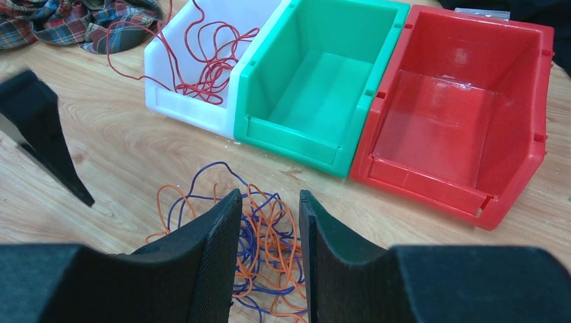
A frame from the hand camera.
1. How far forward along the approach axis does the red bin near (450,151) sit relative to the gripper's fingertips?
11.2 centimetres
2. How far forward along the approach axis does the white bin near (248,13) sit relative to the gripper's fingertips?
30.0 centimetres
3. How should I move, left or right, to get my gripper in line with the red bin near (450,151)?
Right
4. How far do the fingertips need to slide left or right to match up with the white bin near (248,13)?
Left: 3.9 centimetres
